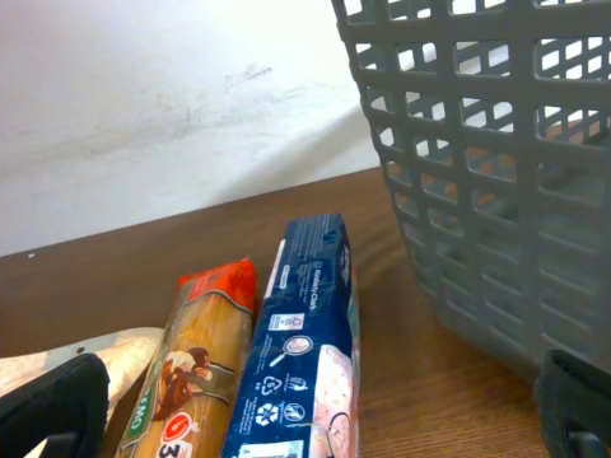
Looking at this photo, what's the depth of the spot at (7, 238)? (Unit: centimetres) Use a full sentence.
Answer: The spot at (7, 238) lies at roughly 68 centimetres from the camera.
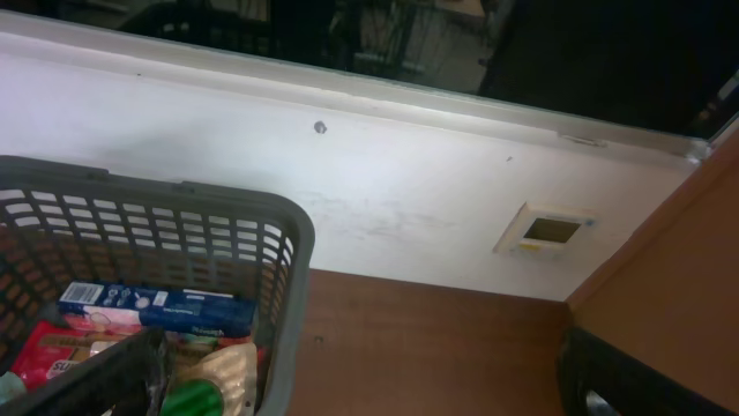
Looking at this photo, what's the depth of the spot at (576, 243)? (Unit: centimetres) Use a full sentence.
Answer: The spot at (576, 243) lies at roughly 66 centimetres from the camera.
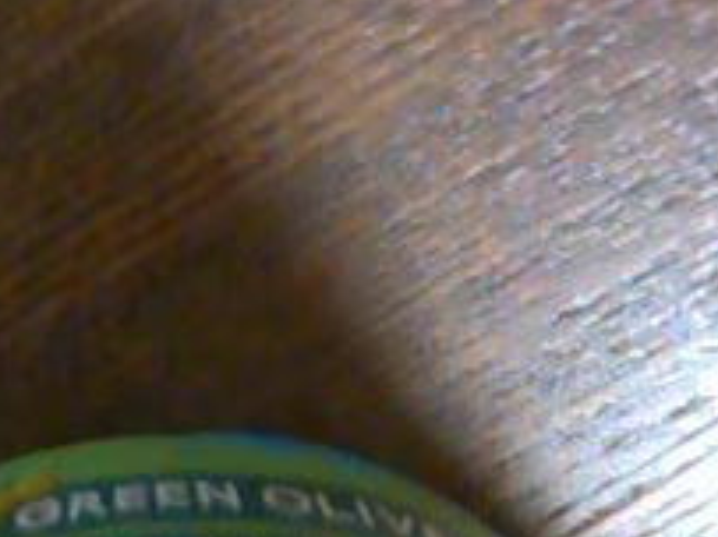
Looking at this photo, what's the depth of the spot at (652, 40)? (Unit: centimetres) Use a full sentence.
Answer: The spot at (652, 40) lies at roughly 8 centimetres from the camera.
